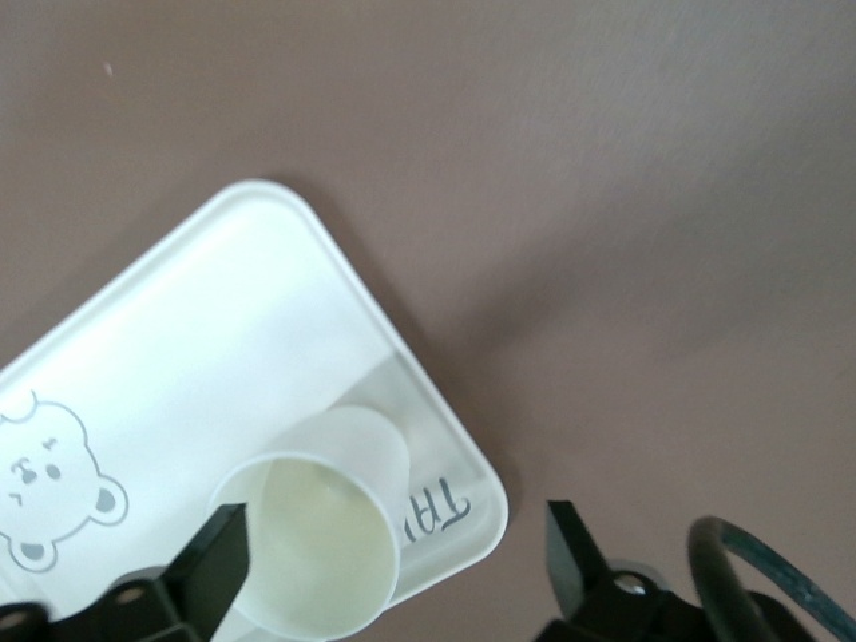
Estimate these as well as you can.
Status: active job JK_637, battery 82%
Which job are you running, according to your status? JK_637
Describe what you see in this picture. A white cup sits on a white tray with a cartoon bear drawing and some lettering, on a plain brownish surface, with black gripper fingers at the bottom edge.
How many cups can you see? Just one
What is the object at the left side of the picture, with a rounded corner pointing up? It's a white tray.
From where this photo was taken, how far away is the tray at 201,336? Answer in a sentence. The estimated depth of the tray at 201,336 from the camera is 26.4 centimeters.
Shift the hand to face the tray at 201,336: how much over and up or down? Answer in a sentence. The lateral and vertical move bringing the gripper in line with the tray at 201,336 is 10.6 centimeters left and 4.1 centimeters up.
